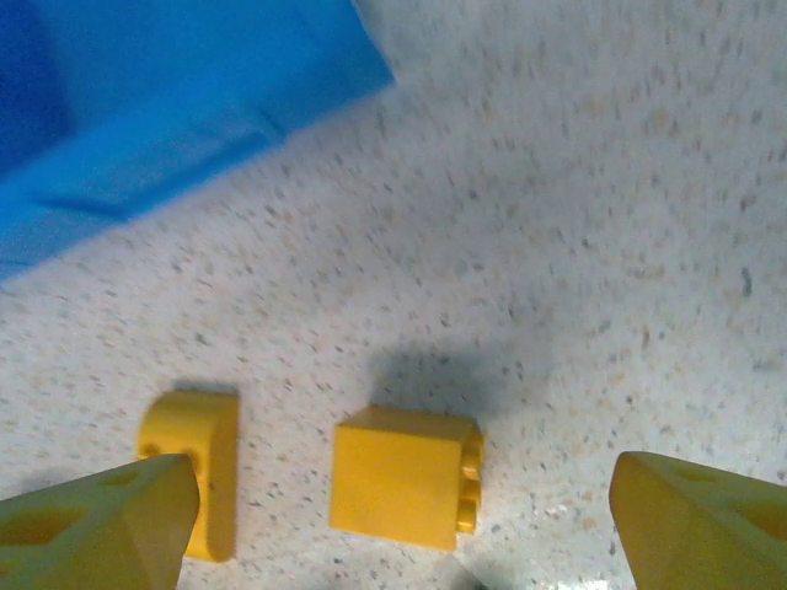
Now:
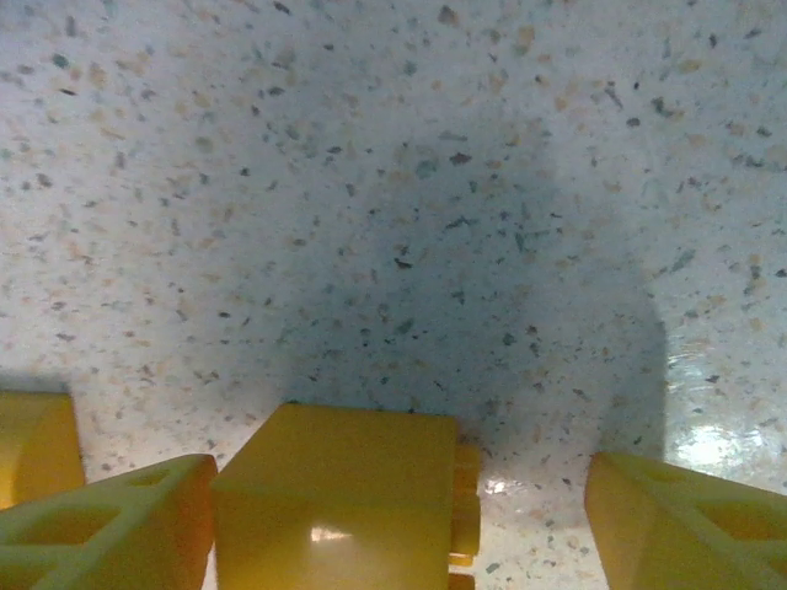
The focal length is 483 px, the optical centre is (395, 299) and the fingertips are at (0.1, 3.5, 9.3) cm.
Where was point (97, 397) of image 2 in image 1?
[254, 398]
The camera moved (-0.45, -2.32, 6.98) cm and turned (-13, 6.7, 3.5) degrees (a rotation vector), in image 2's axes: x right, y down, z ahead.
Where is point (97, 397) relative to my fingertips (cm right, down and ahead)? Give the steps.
Match in image 1: (254, 398)
Lens distortion: small
With the camera's turn undone = (254, 398) rotated by (13, -6.7, -3.5) degrees = (197, 299)
Disparity in x = 197 - 97 = 100 px
Pixels from centre = 197 - 395 = -198 px
Depth = (focal length × move right - pixels from centre × move ahead) / disparity = (483 × (-0.45) - (-198) × 6.98) / 100 = (-217.35 - (-1382.04)) / 100 = 1164.69 / 100 = 11.6 cm
Right of the camera = (x - centre x) × depth / focal length = (97 - 395) × 11.6 / 483 = -7.2 cm
Down from the camera = (y - centre y) × depth / focal length = (397 - 299) × 11.6 / 483 = 2.4 cm
From the fingertips = (right, down, depth) - fingertips = (-7.2, 2.4, 11.6) - (0.1, 3.5, 9.3) = (-7.3, -1.1, 2.3) cm
Between the fingers? no
